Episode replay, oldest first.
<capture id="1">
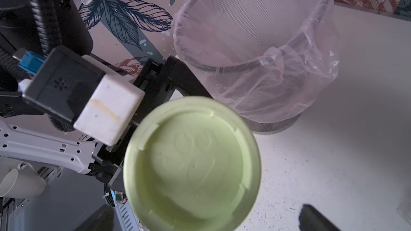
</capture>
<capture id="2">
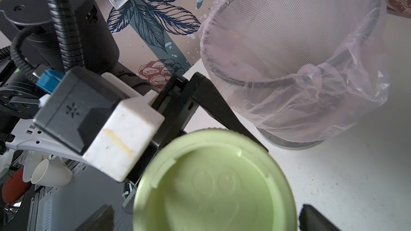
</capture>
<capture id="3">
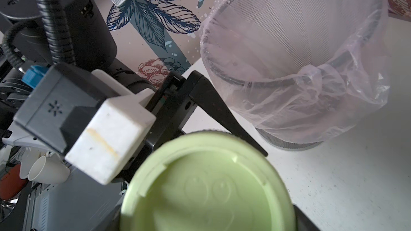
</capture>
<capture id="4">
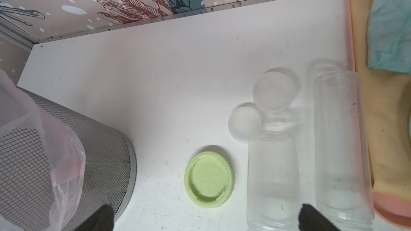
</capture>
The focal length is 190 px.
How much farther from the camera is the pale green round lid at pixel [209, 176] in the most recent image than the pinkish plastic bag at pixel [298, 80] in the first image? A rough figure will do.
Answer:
0.04 metres
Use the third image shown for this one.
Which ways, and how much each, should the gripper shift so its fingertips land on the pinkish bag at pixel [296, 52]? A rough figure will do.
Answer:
0.20 metres right / 0.00 metres up / 0.37 metres forward
